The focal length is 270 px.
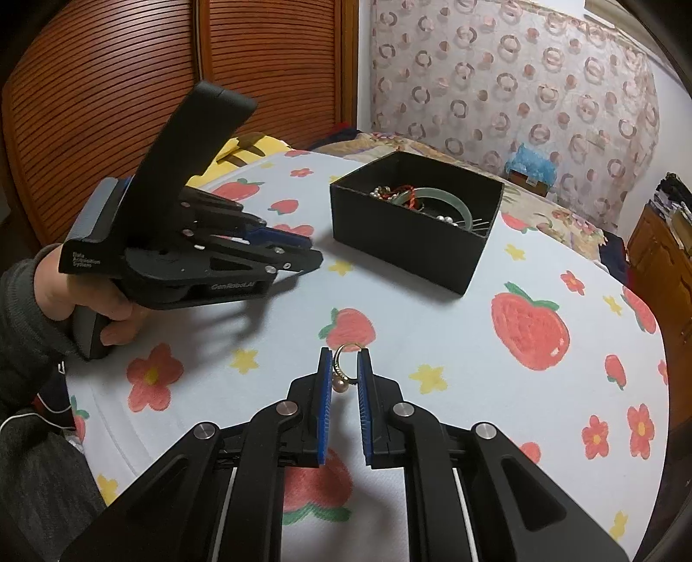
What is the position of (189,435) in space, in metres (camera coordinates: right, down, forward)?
(-0.046, 0.043, 0.061)

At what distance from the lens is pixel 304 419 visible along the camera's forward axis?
0.079m

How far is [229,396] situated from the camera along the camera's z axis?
14.3 cm

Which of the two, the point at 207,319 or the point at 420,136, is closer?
the point at 207,319

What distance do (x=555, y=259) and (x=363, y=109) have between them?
91.75 inches

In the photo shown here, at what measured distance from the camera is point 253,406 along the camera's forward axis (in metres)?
0.140

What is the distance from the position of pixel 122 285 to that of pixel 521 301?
0.284 metres

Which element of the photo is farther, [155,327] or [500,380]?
[155,327]

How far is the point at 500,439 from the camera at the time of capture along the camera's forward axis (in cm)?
5.9

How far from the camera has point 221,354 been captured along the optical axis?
164mm

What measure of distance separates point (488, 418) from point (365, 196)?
0.573 feet

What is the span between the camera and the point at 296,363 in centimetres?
16.1

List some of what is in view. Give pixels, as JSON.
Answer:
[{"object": "gold ring", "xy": [344, 368]}]

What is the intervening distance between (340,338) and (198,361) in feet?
0.330

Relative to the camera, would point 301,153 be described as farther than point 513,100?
No

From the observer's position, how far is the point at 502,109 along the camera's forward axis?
51.58 inches

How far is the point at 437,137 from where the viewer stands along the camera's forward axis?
1.780 m

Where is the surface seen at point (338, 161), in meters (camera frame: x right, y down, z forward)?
(-0.011, -0.215, 0.401)
